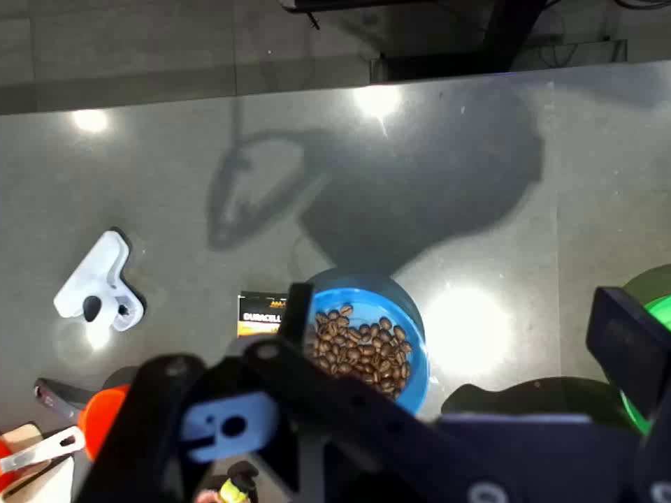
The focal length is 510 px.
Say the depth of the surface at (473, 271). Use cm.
41.0cm
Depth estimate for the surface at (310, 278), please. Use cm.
43.7cm
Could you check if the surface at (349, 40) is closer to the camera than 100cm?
Nope
